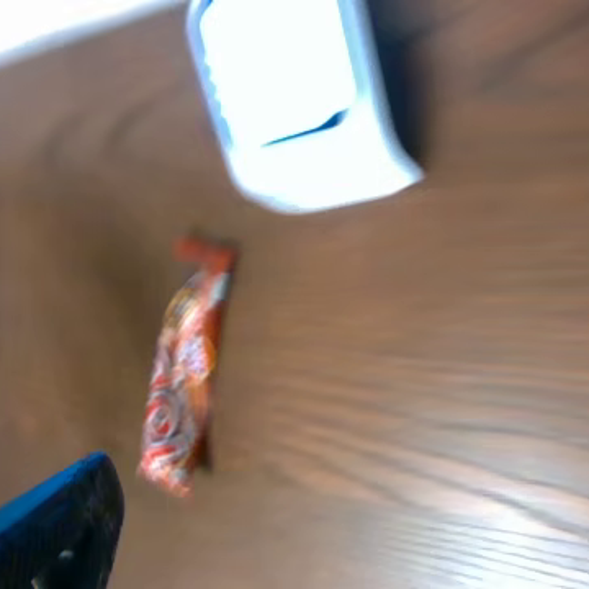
> A curtain is raised over the photo from its bottom edge. Which of the red packet located at (187, 346) or the white barcode scanner gets covered first?
The red packet.
> Camera's view: is rightward or leftward the way to push the red packet located at (187, 346) so it ends up touching the white barcode scanner?
Rightward.
> If the red packet located at (187, 346) and the white barcode scanner traded places, would the white barcode scanner end up to the right or left of the red packet located at (187, 346)?
Left.
> If someone viewed this photo upside down, would the red packet located at (187, 346) look higher than the white barcode scanner to them?
Yes.
